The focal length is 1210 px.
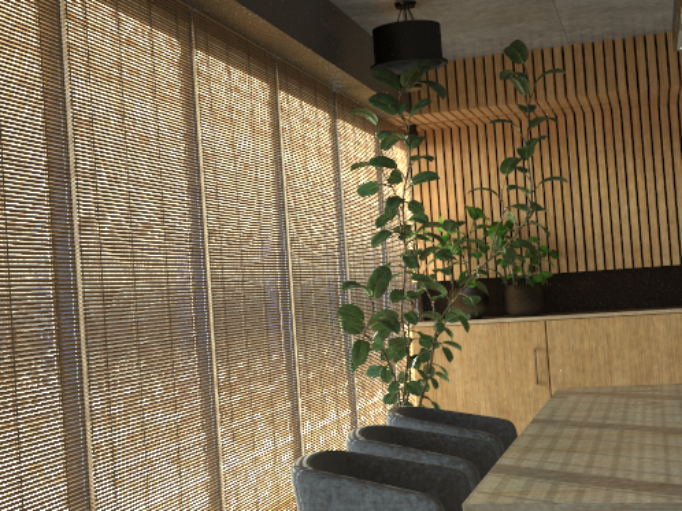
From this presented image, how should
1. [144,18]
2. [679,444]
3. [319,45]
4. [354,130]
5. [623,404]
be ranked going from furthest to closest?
[354,130], [319,45], [623,404], [144,18], [679,444]

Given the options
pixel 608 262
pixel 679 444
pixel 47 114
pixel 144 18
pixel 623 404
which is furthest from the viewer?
pixel 608 262

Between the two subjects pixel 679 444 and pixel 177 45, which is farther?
pixel 177 45

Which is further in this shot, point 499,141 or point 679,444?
point 499,141

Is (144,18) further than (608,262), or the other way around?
(608,262)

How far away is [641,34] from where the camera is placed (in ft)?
33.0

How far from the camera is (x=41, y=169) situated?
4.39 meters

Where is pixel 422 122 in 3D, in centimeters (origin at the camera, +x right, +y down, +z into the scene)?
(73, -121, 1118)

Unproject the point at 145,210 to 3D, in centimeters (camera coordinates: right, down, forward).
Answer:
(-86, -20, 532)

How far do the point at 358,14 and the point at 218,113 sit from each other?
7.79 feet

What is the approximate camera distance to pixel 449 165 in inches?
456

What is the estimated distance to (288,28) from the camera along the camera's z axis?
22.7 ft

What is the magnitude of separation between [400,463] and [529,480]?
110 centimetres

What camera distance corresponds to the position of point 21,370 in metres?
4.13

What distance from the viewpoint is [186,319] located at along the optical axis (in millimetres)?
5708

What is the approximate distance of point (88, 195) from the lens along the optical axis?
4.76m

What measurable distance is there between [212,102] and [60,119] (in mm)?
1789

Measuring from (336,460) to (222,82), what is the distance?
2.34 meters

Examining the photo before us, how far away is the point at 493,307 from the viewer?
11661mm

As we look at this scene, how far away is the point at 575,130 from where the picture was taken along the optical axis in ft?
37.8

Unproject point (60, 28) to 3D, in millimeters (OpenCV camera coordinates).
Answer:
(-1084, -882, 4625)

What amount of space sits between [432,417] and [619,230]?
16.0ft

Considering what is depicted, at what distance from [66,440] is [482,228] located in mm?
7234
